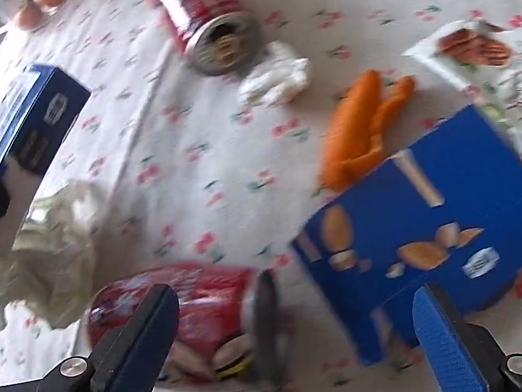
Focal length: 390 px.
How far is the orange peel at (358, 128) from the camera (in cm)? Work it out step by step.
Physical span ≈ 2.8 cm
Opposite edges: (330, 118), (385, 139)
Span in the image = √((385 − 330)² + (139 − 118)²) = 59 px
Distance from the camera = focal length × physical span ÷ span in the image = 390 × 2.8 ÷ 59 = 18.5 cm
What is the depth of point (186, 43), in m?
0.195
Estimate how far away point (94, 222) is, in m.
0.217
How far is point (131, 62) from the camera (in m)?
0.255
